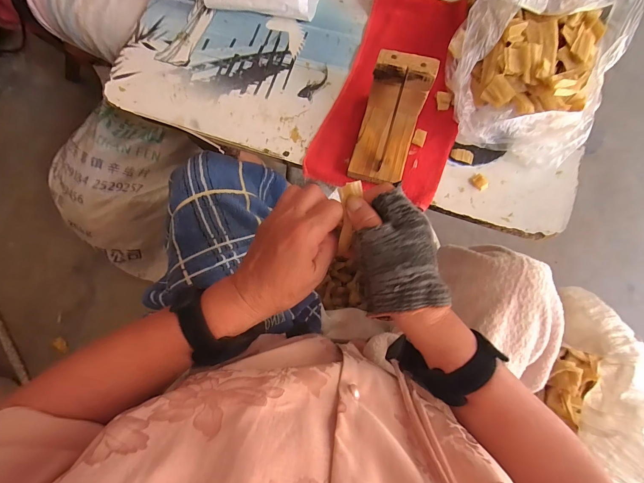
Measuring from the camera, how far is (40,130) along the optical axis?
96.2cm

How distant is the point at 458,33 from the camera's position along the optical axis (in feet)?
1.174

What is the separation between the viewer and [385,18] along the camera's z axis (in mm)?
412

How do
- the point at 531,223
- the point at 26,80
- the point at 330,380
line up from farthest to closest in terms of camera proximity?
the point at 26,80
the point at 531,223
the point at 330,380

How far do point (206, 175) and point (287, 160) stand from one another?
4.39 inches

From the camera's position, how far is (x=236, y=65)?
41.1 cm

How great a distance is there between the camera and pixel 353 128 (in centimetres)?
37.8

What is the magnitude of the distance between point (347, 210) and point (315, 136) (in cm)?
15.1

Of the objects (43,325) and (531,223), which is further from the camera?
(43,325)

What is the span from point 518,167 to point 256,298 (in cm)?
32.7

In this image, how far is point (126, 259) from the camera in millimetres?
784

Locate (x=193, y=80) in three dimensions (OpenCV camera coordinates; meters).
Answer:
(-0.170, -0.213, 0.410)

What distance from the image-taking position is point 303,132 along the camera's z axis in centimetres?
38.6

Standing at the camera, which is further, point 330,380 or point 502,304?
point 502,304

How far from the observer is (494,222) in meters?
0.351

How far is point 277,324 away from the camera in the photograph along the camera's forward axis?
0.425m

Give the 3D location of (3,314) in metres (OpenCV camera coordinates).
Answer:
(-0.865, 0.198, 0.828)

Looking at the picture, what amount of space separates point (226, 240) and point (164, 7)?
0.343 meters

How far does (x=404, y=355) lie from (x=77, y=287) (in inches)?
35.96

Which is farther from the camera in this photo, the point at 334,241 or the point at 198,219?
the point at 198,219

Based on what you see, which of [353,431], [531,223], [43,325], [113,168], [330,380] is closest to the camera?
[353,431]

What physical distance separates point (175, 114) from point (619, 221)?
1076mm

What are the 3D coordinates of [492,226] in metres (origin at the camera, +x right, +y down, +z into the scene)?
(0.191, -0.017, 0.354)
